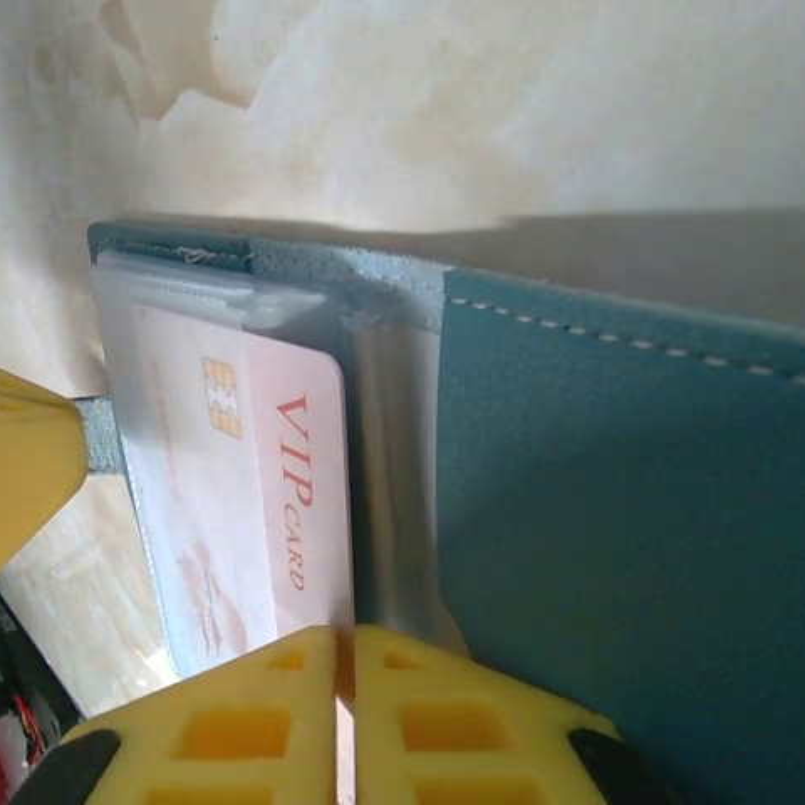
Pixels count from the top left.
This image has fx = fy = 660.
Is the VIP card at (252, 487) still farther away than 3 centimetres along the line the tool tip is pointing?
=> No.
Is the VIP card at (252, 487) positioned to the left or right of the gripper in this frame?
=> Left.
